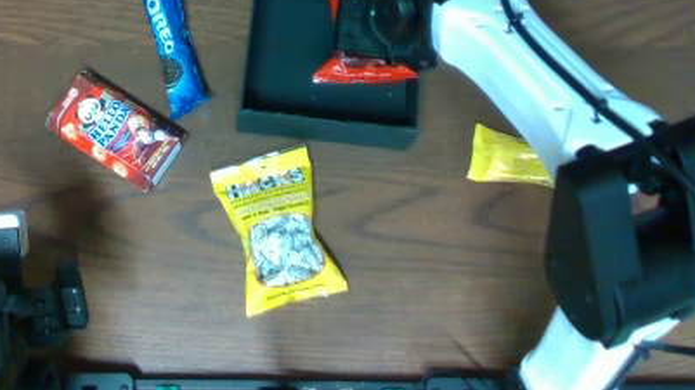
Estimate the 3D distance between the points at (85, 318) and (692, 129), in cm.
51.4
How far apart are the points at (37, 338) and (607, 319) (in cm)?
47.2
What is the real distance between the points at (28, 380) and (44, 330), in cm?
4.4
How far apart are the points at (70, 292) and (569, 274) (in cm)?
42.2
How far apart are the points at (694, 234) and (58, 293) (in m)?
0.489
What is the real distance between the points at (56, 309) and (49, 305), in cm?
0.7
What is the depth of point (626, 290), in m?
0.464
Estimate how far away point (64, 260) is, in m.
0.719
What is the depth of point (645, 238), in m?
0.479
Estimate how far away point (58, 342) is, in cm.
70.7
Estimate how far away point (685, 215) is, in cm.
48.9
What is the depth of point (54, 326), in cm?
69.8
